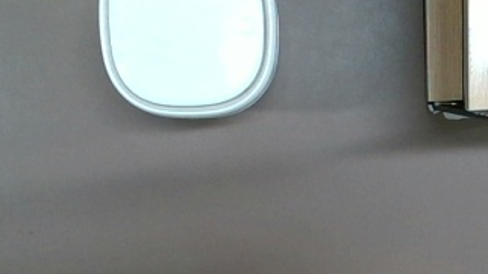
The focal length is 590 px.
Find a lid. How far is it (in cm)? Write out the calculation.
Pixel: (188, 11)
Endpoints: (100, 27), (276, 27)
Span in pixels = 276 - 100 = 176 px
Real span ~ 12.9 cm
Depth = focal length * real span / span in pixels = 590 * 12.9 / 176 = 43.2 cm
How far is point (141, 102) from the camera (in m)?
0.439
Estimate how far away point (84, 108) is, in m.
0.579
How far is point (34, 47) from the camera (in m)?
0.567
